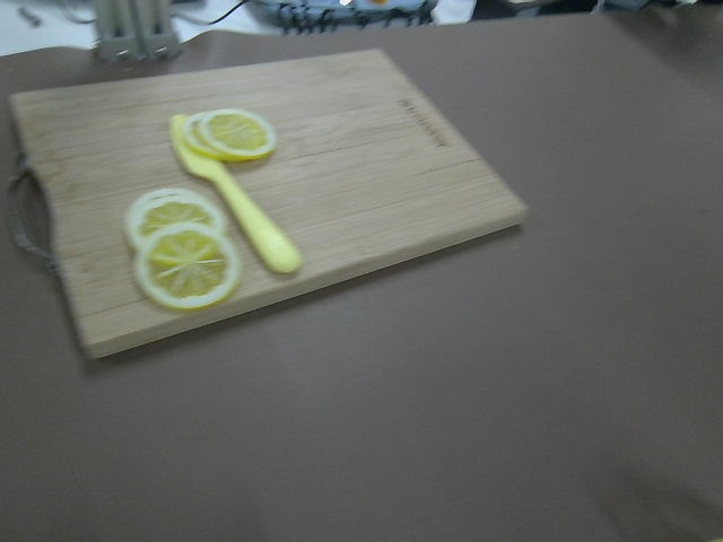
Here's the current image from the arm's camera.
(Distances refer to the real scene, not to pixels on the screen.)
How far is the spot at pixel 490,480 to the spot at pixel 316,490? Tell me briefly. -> About 3.9 in.
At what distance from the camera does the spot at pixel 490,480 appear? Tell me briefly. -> Maybe 11.7 in.
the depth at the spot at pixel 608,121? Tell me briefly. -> The camera is 21.6 in from the spot at pixel 608,121.
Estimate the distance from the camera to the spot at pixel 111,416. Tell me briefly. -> Its depth is about 11.2 in.
